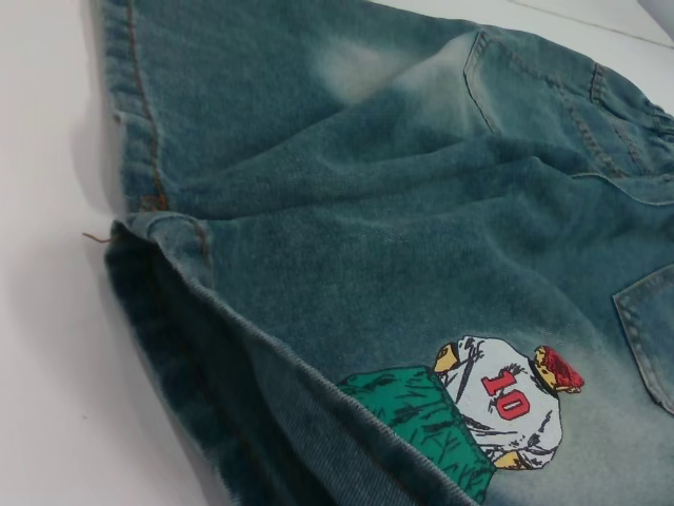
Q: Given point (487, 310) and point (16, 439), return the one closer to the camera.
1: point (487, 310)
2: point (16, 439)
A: 2
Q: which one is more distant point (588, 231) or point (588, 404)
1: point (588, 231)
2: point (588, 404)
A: 1
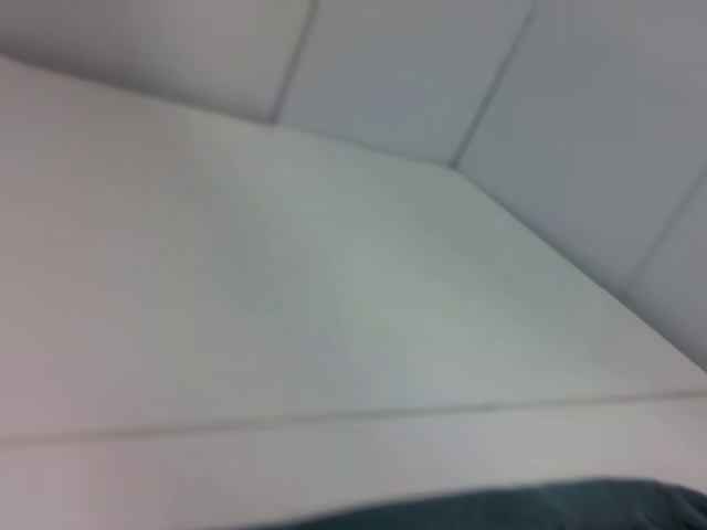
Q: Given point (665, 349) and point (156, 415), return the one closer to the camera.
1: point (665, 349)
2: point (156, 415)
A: 2
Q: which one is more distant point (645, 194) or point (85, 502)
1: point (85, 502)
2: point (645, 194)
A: 2
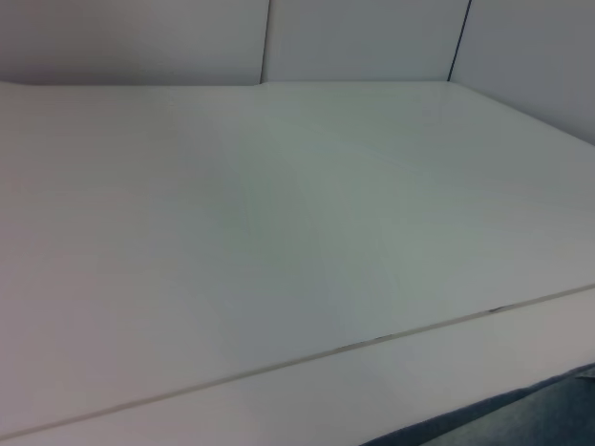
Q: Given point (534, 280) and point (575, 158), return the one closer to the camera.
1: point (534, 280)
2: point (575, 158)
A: 1
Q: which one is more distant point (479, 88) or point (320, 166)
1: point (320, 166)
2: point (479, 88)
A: 2
